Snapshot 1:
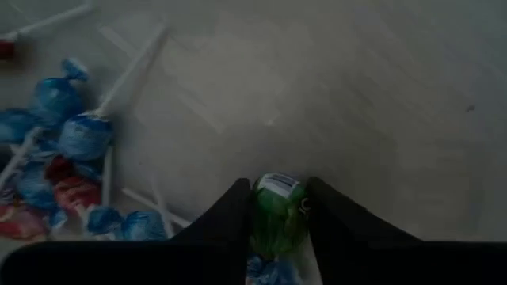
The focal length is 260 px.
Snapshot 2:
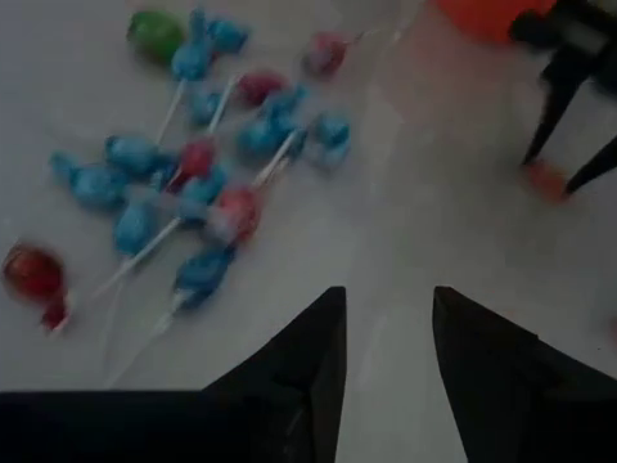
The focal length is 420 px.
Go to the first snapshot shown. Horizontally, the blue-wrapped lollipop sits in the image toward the left.
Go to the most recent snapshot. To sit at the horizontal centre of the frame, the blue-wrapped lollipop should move right.
